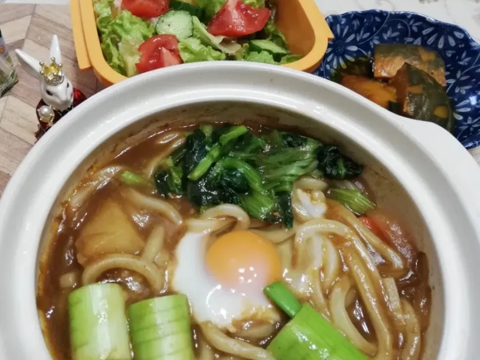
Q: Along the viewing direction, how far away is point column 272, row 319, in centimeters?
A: 28.8 cm
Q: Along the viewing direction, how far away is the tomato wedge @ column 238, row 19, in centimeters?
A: 42.9 cm
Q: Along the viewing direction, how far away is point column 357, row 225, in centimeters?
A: 30.7 cm
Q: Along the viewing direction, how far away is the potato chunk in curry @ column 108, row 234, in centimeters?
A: 29.8 cm
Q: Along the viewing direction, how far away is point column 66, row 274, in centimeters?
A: 28.8 cm
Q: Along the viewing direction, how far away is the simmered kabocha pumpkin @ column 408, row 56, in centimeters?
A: 42.6 cm
